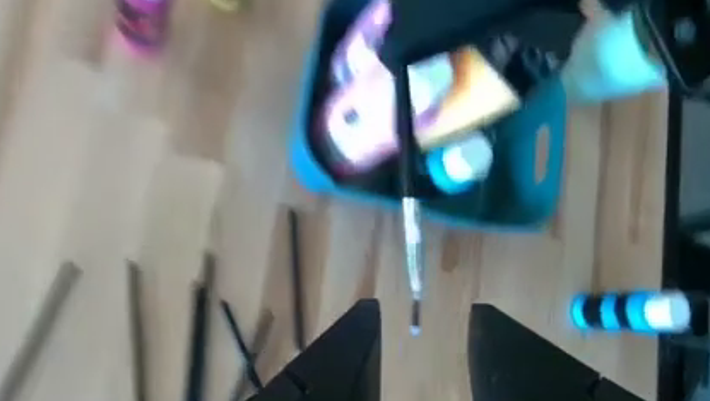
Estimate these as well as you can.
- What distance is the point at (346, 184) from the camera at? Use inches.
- Estimated at 16.6 in.
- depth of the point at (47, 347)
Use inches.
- Depth: 13.4 in.
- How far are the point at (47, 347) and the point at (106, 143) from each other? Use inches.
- My estimate is 5.3 in.
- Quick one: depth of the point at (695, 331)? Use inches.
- Maybe 19.8 in.
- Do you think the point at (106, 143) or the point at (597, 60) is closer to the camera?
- I'd say the point at (106, 143).
